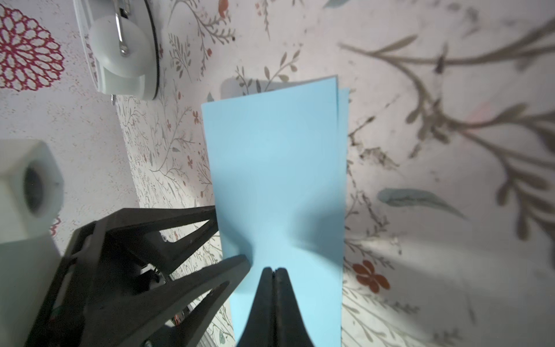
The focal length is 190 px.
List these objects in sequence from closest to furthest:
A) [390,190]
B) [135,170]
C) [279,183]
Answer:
[390,190]
[279,183]
[135,170]

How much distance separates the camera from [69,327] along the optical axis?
0.089m

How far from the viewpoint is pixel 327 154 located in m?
0.087

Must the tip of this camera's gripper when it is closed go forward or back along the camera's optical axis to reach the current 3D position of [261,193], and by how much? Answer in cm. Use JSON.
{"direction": "forward", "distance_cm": 1.9}

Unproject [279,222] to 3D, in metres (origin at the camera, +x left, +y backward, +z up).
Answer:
(-0.002, -0.111, -0.029)

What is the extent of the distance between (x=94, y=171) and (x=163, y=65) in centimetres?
55.2

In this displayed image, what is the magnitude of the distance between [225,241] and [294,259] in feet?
0.189

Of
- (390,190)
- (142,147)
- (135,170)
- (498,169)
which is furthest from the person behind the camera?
(135,170)

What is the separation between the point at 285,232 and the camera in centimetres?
11.0

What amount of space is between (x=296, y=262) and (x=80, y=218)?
0.735 m

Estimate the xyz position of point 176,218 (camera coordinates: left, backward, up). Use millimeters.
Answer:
(75, -145, -35)

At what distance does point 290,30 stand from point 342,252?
100 millimetres

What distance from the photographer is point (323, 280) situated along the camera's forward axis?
0.339ft

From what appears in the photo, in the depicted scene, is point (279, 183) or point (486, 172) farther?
point (279, 183)

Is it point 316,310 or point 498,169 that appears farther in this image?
point 316,310

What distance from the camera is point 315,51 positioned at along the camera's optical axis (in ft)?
0.269

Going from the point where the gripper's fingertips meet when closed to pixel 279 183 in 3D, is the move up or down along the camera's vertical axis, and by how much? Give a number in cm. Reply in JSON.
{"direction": "up", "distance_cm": 4.3}

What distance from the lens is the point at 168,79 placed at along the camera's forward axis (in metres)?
0.209

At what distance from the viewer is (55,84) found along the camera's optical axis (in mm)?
492

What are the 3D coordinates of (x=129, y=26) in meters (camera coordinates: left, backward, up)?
(0.138, -0.181, 0.125)

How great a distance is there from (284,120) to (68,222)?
2.472ft

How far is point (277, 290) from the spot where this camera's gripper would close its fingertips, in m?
0.019

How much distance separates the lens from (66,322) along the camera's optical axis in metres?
0.091

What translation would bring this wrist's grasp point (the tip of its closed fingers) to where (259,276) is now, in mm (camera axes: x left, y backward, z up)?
(11, -36, -17)

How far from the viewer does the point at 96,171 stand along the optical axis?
1.858 ft

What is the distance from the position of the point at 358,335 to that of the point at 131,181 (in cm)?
74.1

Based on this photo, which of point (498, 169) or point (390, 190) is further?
point (390, 190)
